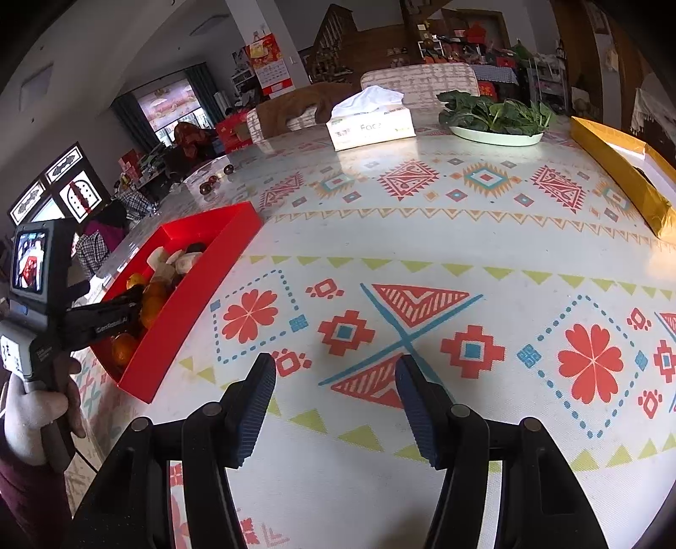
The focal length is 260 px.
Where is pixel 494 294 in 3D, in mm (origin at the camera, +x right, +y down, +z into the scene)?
(103, 2, 144)

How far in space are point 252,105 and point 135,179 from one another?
7.984ft

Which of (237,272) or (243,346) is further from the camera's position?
(237,272)

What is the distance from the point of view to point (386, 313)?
163 mm

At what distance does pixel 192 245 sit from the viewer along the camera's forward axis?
27.9 centimetres

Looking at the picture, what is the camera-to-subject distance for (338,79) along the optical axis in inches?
108.15

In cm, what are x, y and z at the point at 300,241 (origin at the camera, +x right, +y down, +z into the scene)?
(-3.3, -4.9, 24.9)

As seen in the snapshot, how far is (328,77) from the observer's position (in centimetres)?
275.5

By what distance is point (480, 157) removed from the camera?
266 millimetres

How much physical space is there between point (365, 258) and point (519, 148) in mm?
313

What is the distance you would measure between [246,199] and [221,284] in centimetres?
20.1

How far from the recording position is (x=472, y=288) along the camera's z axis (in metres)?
0.153

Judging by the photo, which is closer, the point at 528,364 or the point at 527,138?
the point at 528,364

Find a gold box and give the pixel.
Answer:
(625,178)

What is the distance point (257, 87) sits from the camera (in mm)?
2116

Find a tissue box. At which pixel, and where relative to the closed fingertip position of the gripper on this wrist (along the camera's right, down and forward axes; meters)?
[372, 123], offset (0.061, -0.309, 0.223)

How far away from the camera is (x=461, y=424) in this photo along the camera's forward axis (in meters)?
0.064

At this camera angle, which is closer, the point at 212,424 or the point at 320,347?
the point at 212,424

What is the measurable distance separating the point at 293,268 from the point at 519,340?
0.599ft
